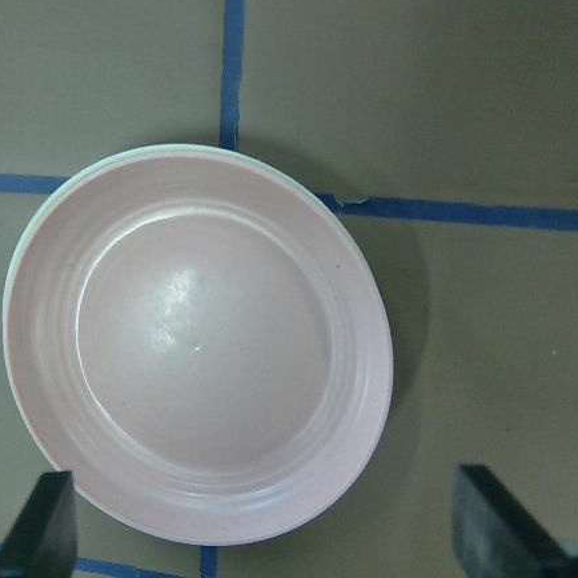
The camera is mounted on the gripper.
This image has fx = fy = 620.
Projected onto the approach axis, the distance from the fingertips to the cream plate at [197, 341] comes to 6.9 inches.
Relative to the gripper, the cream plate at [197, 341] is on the left.
